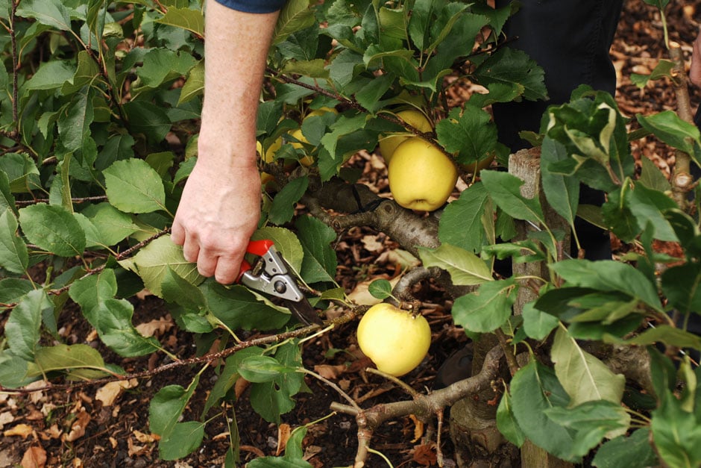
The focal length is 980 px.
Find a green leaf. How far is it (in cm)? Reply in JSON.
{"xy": [608, 278], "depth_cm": 69.7}
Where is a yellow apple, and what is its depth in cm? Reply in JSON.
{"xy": [394, 338], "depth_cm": 97.8}
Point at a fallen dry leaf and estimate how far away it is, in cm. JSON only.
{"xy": [112, 391], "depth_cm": 129.6}
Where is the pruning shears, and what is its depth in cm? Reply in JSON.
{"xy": [276, 280], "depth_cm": 99.7}
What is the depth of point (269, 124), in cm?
106.0
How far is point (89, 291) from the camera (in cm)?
94.8
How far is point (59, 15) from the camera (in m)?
1.05
